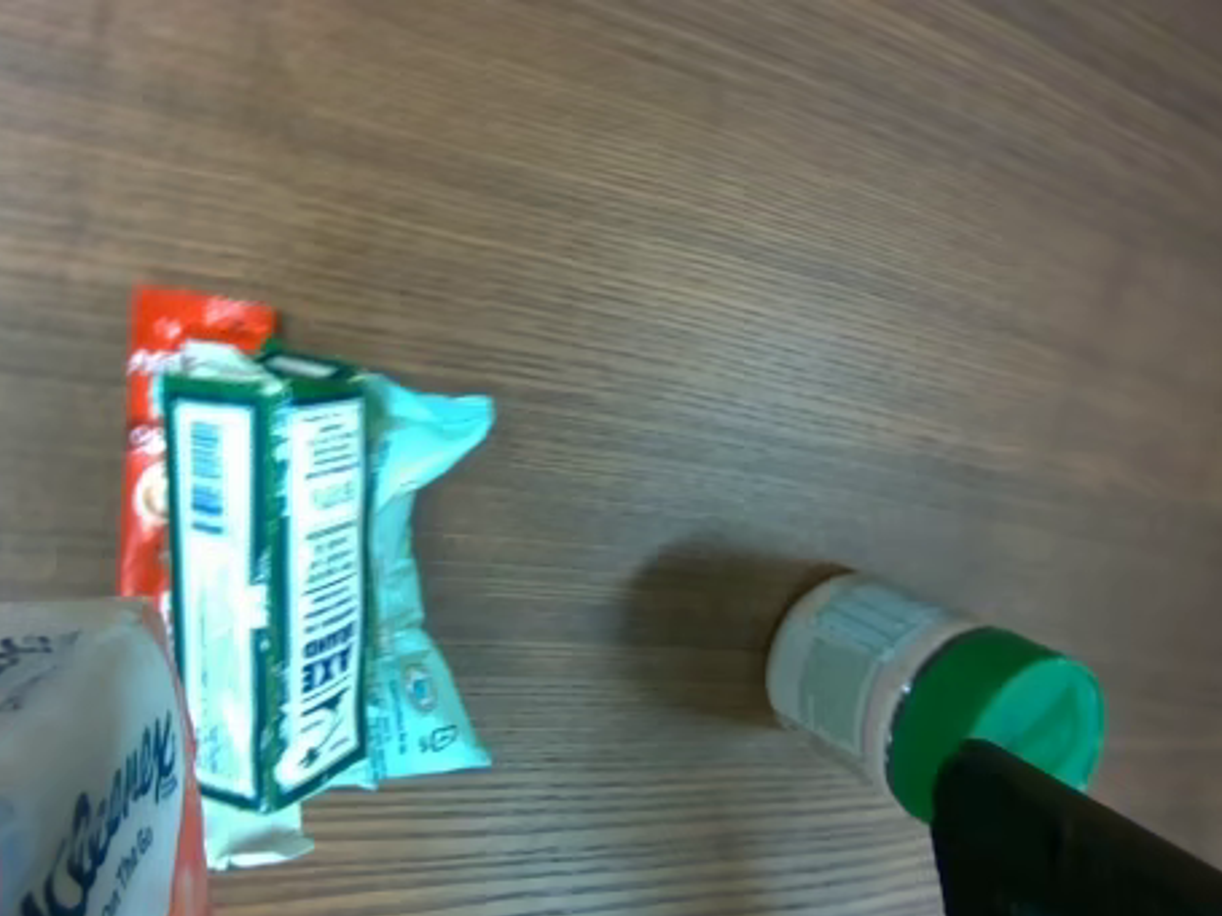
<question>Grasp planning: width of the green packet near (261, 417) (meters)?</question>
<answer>Around 0.040 m across.</answer>
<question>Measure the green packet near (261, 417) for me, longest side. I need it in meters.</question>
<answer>Probably 0.094 m.</answer>
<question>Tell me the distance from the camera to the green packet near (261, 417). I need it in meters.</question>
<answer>Depth: 0.167 m.</answer>
